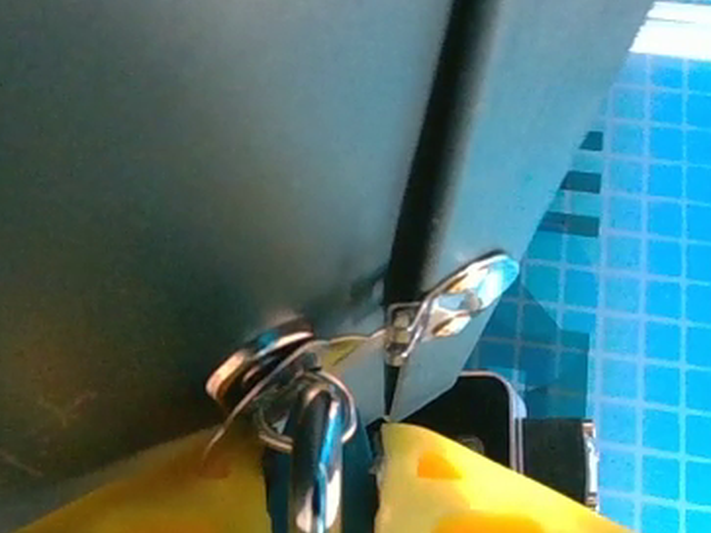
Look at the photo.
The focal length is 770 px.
[request] Tell me the distance from the viewpoint to the point at (273, 510). [mm] A rough figure will do.
[reply] about 73mm
[request] How far from the camera would you say the point at (629, 338) is? [mm] A rough figure will do.
[reply] about 683mm
[request] Roughly how far is the point at (641, 357) from the point at (629, 338) in the actual scene? [mm] A rough figure will do.
[reply] about 19mm
[request] How far back from the lens is the point at (12, 83)? [mm] A rough figure will do.
[reply] about 37mm
[request] Distance between the point at (629, 108) and the point at (273, 510) please
[mm] A rough figure will do.
[reply] about 739mm
